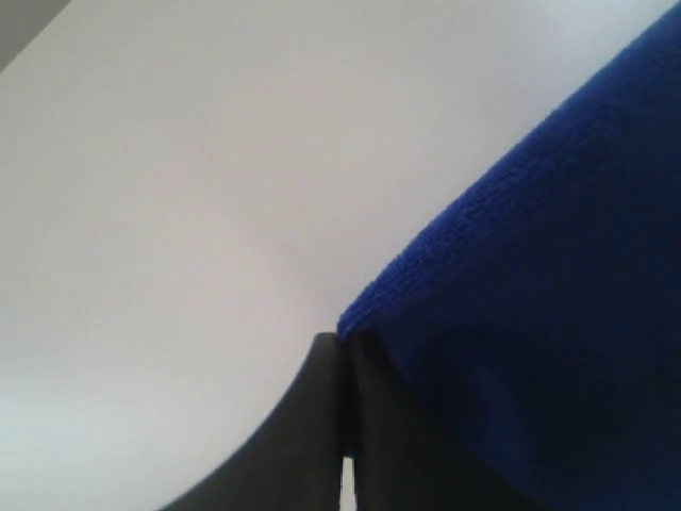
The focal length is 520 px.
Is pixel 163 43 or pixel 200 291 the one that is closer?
pixel 200 291

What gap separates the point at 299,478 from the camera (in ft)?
0.21

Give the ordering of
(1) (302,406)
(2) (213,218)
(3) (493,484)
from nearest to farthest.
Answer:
(3) (493,484) → (1) (302,406) → (2) (213,218)

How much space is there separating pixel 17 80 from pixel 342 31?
0.23 meters

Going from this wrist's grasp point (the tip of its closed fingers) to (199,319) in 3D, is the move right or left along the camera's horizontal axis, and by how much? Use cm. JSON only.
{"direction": "left", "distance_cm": 6.1}

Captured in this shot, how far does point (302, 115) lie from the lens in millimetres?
242

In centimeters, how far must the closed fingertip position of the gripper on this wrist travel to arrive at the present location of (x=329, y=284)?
8.8

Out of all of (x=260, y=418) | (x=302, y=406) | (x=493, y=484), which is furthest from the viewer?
(x=260, y=418)

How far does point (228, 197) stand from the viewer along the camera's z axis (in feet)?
0.79

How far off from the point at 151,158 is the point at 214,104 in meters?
0.04

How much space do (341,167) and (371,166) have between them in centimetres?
1.4

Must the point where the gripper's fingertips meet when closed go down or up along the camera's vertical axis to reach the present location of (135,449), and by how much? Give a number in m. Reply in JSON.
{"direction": "down", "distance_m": 0.056}

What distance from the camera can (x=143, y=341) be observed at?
23.1 centimetres

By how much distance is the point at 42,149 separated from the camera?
0.31m

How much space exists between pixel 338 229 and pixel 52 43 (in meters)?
0.26

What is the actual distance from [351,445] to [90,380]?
17.5 cm

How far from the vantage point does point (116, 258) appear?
0.837 feet

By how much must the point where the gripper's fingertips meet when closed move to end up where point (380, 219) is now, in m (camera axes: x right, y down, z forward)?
(0.015, -0.037, 0.088)

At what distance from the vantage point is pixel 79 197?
280mm

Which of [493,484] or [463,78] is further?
[463,78]

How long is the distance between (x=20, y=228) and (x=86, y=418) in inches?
4.81

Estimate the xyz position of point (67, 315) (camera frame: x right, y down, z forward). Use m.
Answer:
(-0.130, 0.040, 0.254)

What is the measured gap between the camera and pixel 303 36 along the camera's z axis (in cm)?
25.8

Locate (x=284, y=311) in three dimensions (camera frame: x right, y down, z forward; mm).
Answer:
(-22, 32, 210)

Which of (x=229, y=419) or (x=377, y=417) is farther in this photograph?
(x=229, y=419)

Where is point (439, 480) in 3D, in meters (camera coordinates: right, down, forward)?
(0.012, 0.030, 0.065)

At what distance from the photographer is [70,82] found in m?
0.32
